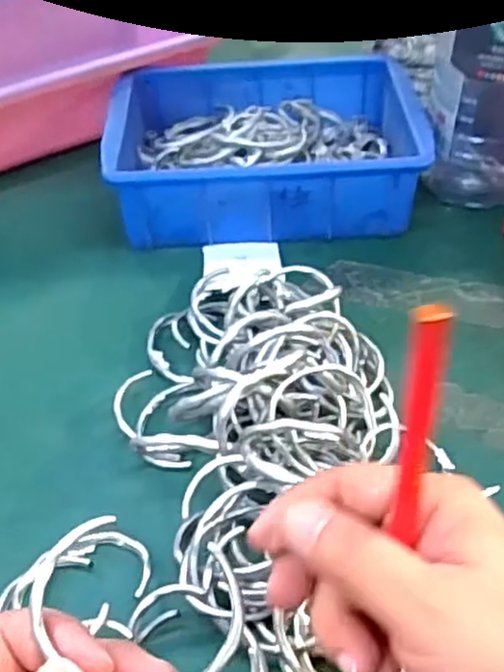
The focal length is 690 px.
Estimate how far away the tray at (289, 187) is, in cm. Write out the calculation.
Opposite edges: (100, 160), (434, 143)
Real size ≈ 27.5 cm
Size in pixels = √((434 - 100)² + (160 - 143)²) = 334 px
Depth = focal length · real size / size in pixels = 690 · 27.5 / 334 = 56.8 cm
